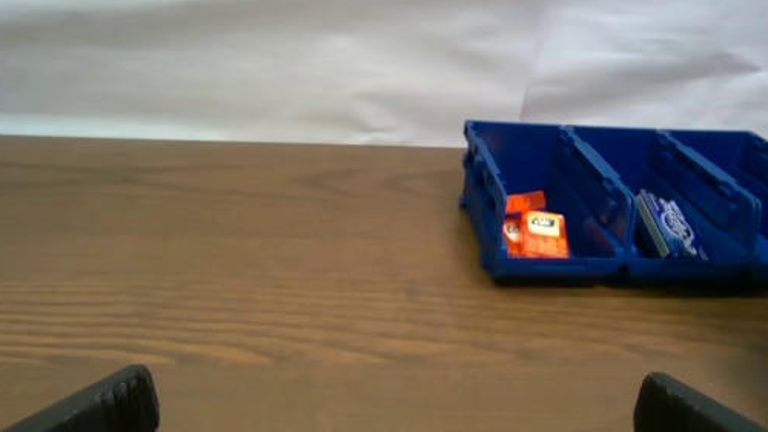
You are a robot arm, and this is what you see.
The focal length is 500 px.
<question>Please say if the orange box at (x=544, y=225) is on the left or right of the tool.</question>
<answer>right</answer>
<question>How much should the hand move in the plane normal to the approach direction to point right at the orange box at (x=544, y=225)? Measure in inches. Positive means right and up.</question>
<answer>4.4, -4.6</answer>
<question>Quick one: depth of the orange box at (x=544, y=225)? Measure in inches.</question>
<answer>16.3</answer>
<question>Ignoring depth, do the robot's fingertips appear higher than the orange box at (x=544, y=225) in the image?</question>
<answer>no</answer>
